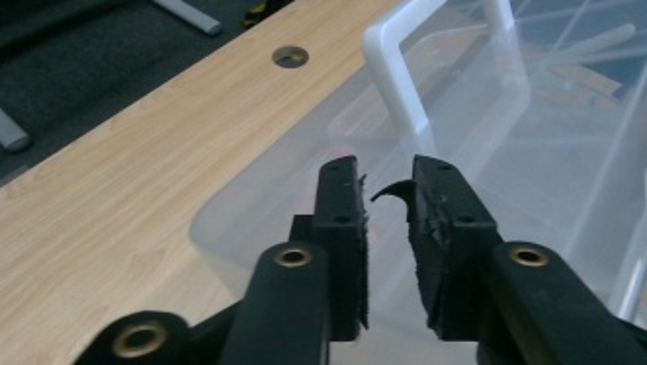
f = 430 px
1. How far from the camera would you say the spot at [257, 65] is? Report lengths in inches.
22.6 in
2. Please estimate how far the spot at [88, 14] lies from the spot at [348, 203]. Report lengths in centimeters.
200.9 cm
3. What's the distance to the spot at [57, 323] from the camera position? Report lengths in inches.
14.5 in
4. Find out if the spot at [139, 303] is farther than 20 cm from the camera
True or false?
True
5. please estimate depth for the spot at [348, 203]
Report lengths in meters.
0.090 m
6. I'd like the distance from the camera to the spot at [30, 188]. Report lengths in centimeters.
45.2 cm
